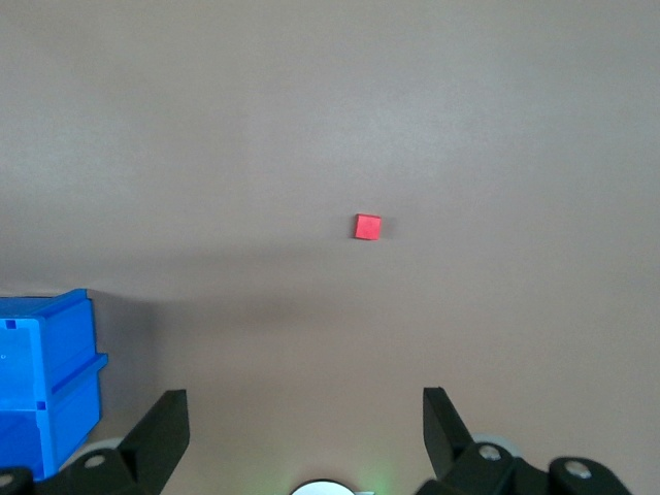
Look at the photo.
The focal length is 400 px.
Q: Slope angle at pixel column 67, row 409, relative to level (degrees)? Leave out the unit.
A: 83
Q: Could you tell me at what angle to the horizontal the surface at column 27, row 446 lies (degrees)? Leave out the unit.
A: 72
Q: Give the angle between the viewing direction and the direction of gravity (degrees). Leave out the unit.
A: 10
